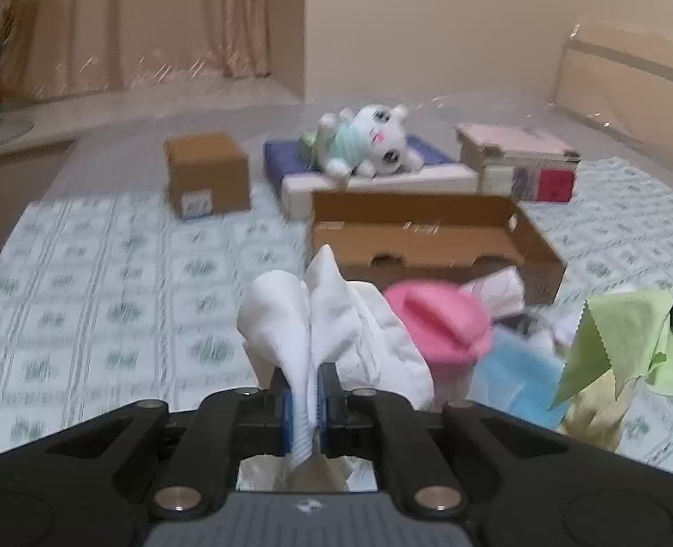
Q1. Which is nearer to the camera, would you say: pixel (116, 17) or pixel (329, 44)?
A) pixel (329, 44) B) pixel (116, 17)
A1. A) pixel (329, 44)

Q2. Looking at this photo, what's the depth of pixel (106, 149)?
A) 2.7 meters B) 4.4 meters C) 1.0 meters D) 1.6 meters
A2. C) 1.0 meters

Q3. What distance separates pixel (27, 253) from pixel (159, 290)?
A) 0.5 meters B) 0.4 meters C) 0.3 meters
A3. C) 0.3 meters

